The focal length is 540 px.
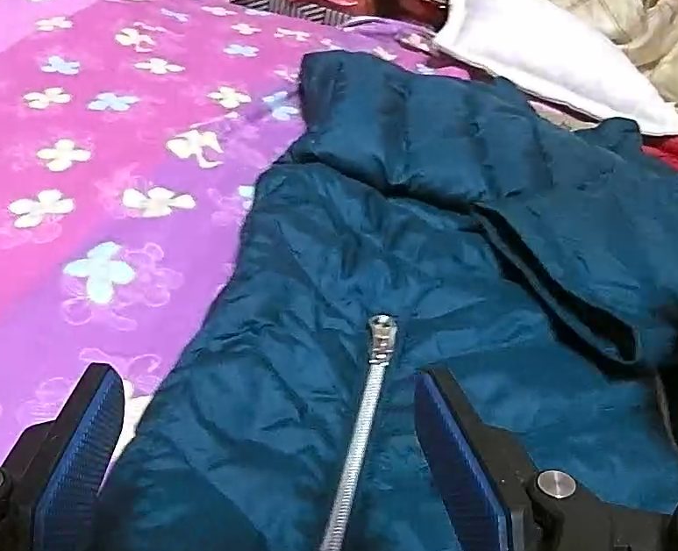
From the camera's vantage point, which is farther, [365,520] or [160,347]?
[160,347]

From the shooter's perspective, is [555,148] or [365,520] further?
[555,148]

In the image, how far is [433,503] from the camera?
191 mm

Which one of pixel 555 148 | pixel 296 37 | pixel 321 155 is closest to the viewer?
pixel 321 155

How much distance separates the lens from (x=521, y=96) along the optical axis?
56.7cm

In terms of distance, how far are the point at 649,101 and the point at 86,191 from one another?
73.5 cm

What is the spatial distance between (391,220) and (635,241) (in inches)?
5.97

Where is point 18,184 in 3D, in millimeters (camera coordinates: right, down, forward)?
(-201, -57, 296)

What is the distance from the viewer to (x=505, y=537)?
0.073 metres

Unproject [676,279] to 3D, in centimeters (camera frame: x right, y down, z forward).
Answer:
(20.1, 0.5, 27.6)

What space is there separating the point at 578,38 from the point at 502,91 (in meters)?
0.308

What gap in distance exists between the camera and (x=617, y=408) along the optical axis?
0.791 feet

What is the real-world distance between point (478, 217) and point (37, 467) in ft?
0.980

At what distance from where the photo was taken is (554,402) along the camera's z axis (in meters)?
0.235

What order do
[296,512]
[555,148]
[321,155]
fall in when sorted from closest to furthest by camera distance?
1. [296,512]
2. [321,155]
3. [555,148]

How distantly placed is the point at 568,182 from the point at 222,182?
0.256 metres

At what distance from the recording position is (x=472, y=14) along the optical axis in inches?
28.42

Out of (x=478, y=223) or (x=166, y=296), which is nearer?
(x=166, y=296)

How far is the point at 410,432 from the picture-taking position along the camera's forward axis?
215 mm

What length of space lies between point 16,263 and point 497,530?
265 mm

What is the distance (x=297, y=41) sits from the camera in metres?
0.624

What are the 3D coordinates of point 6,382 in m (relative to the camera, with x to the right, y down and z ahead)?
(-0.142, 0.048, 0.199)

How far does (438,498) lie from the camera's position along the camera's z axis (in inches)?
7.56
